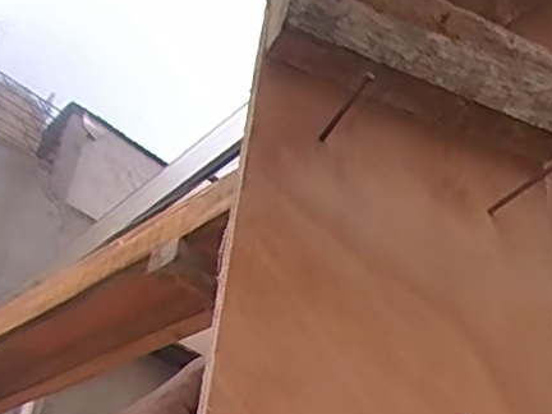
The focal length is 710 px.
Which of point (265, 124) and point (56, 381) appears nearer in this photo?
point (265, 124)

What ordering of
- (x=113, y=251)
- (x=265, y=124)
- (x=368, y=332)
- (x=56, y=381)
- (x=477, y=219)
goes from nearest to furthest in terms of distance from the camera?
(x=368, y=332), (x=265, y=124), (x=477, y=219), (x=113, y=251), (x=56, y=381)

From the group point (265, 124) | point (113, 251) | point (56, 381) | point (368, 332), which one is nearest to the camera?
point (368, 332)

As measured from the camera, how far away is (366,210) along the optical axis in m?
0.350

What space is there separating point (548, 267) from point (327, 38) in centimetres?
17.0

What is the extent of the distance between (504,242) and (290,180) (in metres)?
0.129

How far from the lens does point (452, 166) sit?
39.7 cm

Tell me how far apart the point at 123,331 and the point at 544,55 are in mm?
940

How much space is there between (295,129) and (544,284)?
0.157 m

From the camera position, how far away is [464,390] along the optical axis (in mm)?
331

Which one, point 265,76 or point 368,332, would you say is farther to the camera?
point 265,76

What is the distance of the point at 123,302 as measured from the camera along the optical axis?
1.082m

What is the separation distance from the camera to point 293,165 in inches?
13.69

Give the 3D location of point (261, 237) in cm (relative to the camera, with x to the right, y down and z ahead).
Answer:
(-0.7, 1.4, 32.2)

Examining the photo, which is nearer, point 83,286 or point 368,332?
point 368,332

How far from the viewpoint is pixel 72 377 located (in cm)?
128.8

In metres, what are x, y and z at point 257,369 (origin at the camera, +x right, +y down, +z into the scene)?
(-0.008, 0.066, 0.287)

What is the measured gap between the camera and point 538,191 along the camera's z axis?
0.413 metres

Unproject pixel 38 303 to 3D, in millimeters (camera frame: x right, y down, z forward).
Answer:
(-371, 151, 1097)

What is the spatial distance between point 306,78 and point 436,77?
0.072 m

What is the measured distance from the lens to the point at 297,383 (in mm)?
292

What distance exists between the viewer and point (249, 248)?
31.8 centimetres

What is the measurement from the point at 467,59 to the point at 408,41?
0.122 feet
